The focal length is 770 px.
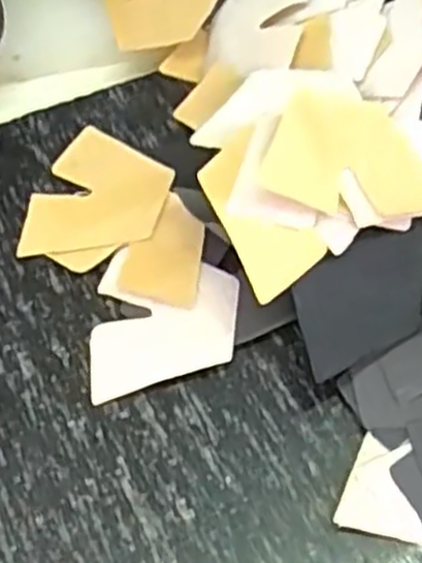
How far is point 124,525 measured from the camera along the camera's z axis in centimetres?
26.8

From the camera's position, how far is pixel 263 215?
31.0 cm

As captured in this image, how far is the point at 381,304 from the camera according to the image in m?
0.304

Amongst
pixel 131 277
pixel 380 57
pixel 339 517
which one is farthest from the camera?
pixel 380 57

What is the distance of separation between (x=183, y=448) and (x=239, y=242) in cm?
8.4

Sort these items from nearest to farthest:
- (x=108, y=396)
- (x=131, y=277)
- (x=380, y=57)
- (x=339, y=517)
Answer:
(x=339, y=517) → (x=108, y=396) → (x=131, y=277) → (x=380, y=57)

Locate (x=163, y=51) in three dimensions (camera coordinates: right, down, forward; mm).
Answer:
(-25, -118, 420)

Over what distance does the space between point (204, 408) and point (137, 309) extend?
0.053m

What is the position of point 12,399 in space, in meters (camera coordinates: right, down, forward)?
(-0.078, 0.047, 0.299)

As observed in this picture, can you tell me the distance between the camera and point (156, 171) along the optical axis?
363 mm

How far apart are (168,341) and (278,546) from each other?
9.2 cm

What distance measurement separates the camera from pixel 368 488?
27.6 cm

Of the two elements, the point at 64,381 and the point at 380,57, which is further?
the point at 380,57

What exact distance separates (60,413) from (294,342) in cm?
9.9

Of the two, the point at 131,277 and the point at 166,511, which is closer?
the point at 166,511

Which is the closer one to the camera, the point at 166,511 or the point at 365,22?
the point at 166,511

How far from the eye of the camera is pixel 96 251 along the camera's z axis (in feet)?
1.113

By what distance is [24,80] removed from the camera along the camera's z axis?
438 millimetres

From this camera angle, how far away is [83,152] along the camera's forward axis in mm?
378

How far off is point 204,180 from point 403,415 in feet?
0.392

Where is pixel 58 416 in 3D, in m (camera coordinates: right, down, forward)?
(-0.060, 0.053, 0.295)

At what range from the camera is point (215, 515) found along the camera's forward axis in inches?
10.67

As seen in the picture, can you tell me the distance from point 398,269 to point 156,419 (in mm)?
113
